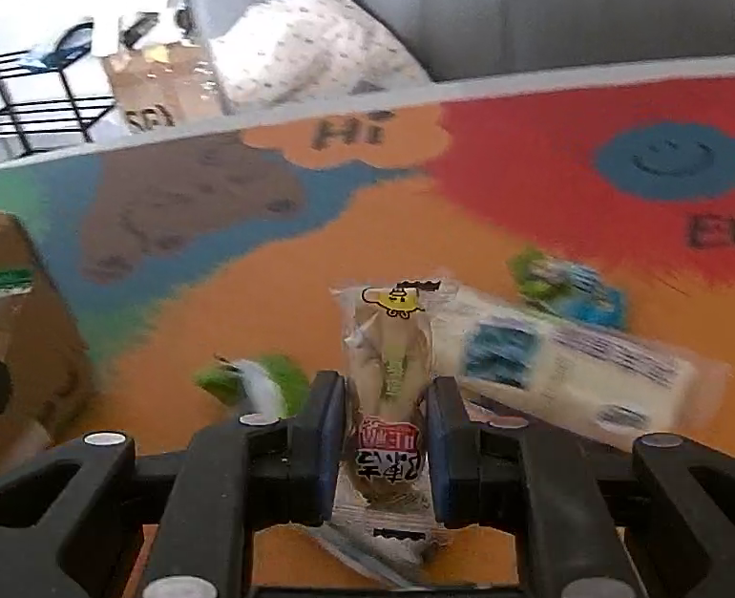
- From this vantage point, how far off is point (x=656, y=132) (metres)?
- 0.421m.
- From this vantage point, how far off is point (x=275, y=249) (metres)?
- 0.407m.
- From this vantage point, how far off is point (x=585, y=345) (metres)?
- 0.262m.
- From this vantage point, how far off is point (x=461, y=329) (metres)?
- 0.287m.
- From this vantage point, how far off is point (x=534, y=47) (metres)?
- 1.938m.
- From this vantage point, how far off is point (x=172, y=272) (metres)?
- 0.412m.
